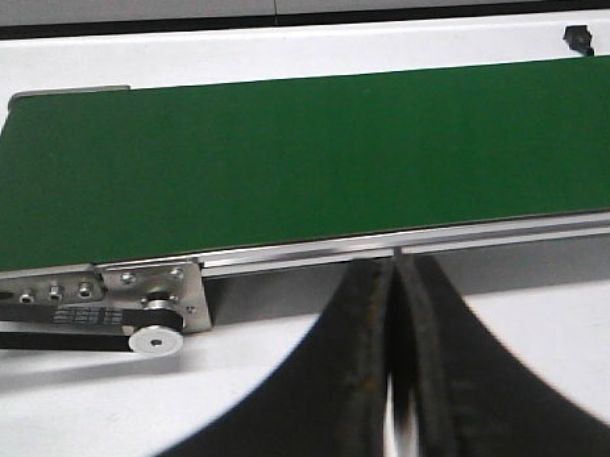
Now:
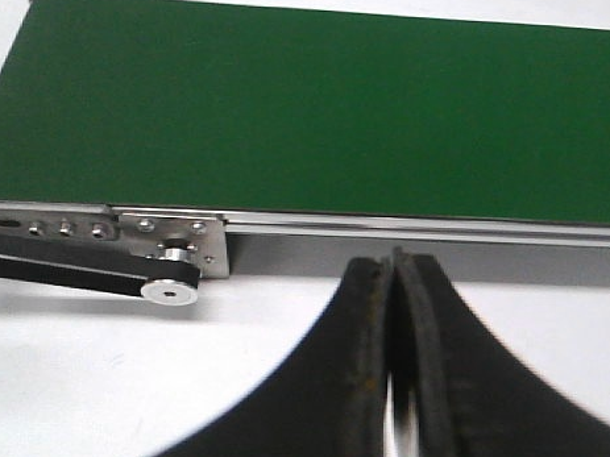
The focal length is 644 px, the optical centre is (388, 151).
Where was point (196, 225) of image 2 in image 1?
[175, 272]
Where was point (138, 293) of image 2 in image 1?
[127, 346]
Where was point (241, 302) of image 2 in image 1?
[226, 349]
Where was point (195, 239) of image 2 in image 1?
[175, 289]
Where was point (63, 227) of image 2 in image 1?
[53, 290]
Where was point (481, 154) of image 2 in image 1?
[426, 177]
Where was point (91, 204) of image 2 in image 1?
[76, 265]
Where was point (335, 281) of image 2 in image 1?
[313, 318]
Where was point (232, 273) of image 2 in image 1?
[214, 325]
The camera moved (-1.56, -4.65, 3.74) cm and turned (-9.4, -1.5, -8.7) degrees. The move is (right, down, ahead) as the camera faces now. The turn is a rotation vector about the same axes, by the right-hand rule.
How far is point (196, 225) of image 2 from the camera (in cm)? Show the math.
Match in image 1: (175, 272)
Lens distortion: small
Corrected for the turn = (175, 272) rotated by (9.4, 1.5, 8.7) degrees = (189, 133)
Parallax in y = 133 − 225 = -92 px
Pixels from centre = 133 − 151 = -18 px
Depth = (focal length × move down − pixels from centre × move ahead) ÷ parallax = (644 × (-4.65) − (-18) × 3.74) ÷ (-92) = (-2994.6 − (-67.32)) ÷ (-92) = -2927.28 ÷ (-92) = 31.8 cm
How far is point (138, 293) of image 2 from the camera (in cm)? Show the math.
Match in image 1: (127, 346)
Lens distortion: small
Corrected for the turn = (127, 346) rotated by (9.4, 1.5, 8.7) degrees = (136, 196)
Parallax in y = 196 − 293 = -97 px
Pixels from centre = 196 − 151 = 45 px
Depth = (focal length × move down − pixels from centre × move ahead) ÷ parallax = (644 × (-4.65) − 45 × 3.74) ÷ (-97) = (-2994.6 − 168.3) ÷ (-97) = -3162.9 ÷ (-97) = 32.6 cm
